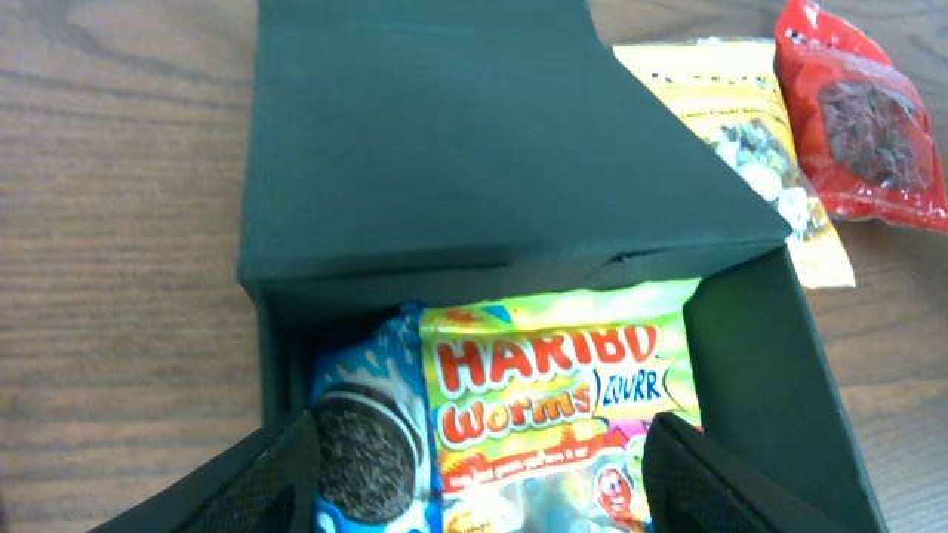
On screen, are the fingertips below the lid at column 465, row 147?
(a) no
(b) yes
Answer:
(b)
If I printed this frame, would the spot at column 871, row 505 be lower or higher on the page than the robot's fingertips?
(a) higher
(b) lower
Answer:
(b)
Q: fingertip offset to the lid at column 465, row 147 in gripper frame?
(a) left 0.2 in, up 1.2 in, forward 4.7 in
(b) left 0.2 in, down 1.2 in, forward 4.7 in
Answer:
(a)
